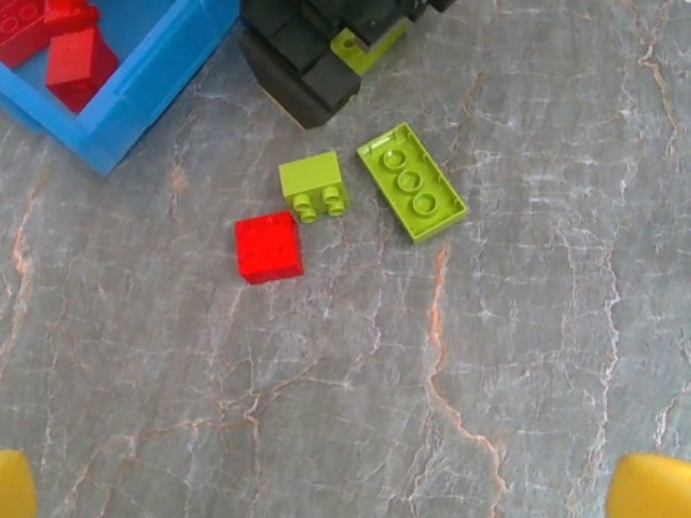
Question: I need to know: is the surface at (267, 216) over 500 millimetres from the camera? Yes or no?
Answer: no

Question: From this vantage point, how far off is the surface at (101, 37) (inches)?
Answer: approximately 14.6 inches

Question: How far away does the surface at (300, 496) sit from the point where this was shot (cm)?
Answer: approximately 28.2 centimetres

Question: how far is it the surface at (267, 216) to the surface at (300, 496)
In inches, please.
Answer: approximately 5.7 inches

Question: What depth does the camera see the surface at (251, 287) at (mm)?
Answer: approximately 323 millimetres

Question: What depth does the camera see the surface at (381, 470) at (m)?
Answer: approximately 0.280 metres

